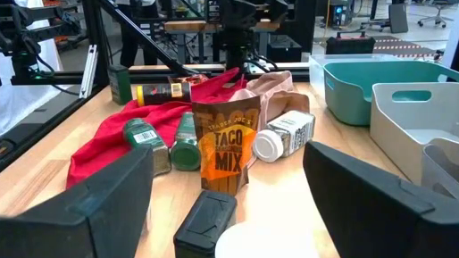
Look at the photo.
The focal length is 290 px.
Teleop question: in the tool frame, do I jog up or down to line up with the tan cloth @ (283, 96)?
It's down in the gripper's frame.
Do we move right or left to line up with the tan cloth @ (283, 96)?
From what I can see, right.
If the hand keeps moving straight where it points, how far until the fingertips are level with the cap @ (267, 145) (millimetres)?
About 263 millimetres along the axis.
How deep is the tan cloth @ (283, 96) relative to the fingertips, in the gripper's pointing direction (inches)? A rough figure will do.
15 inches ahead.
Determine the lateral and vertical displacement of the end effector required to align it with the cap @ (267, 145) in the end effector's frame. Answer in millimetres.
Go 83 millimetres to the right and 133 millimetres down.
